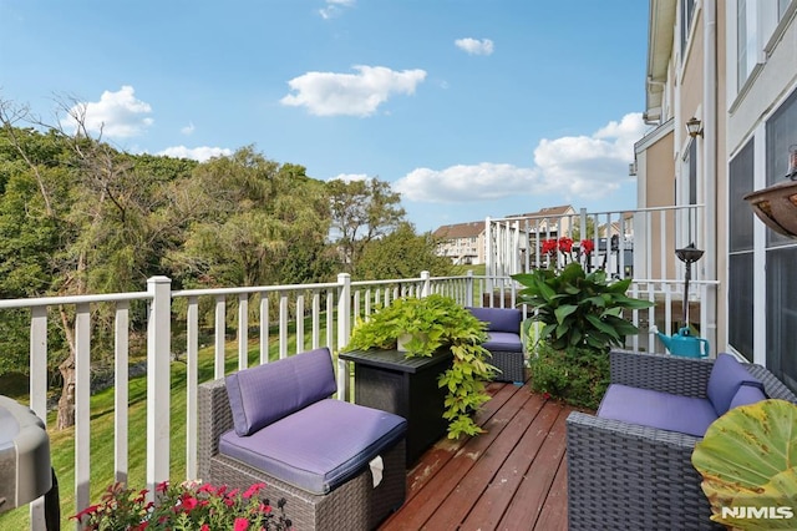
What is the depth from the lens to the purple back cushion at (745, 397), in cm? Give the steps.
Edge pixels: (729, 407), (766, 397)
Actual size across the view ≈ 16.1 cm
Size in the image = √((766 - 729)² + (407 - 397)²) = 38 px
Focal length ≈ 390 px
Depth = focal length · actual size / size in the image = 390 · 16.1 / 38 = 165.2 cm
